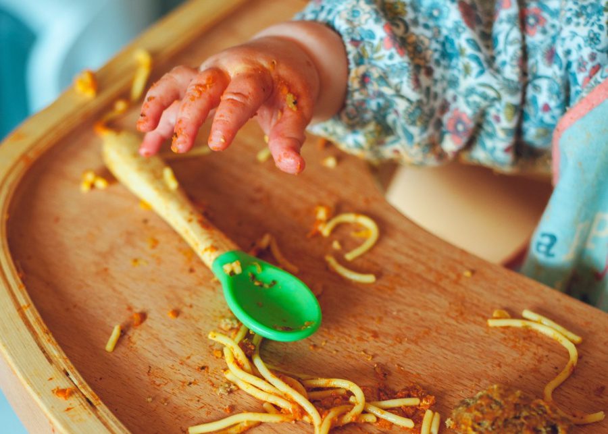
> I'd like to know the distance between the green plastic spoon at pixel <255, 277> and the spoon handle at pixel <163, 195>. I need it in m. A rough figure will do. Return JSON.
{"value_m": 0.07}
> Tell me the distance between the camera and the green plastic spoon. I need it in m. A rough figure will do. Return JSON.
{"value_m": 0.41}
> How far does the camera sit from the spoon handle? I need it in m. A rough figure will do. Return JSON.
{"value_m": 0.45}
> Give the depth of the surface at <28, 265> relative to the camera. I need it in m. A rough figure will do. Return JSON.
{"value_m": 0.42}
